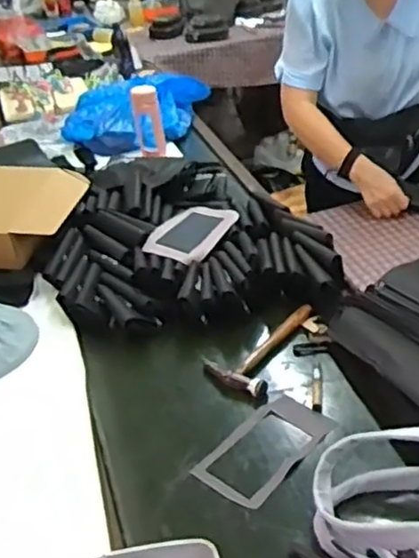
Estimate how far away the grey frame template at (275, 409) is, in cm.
100.5
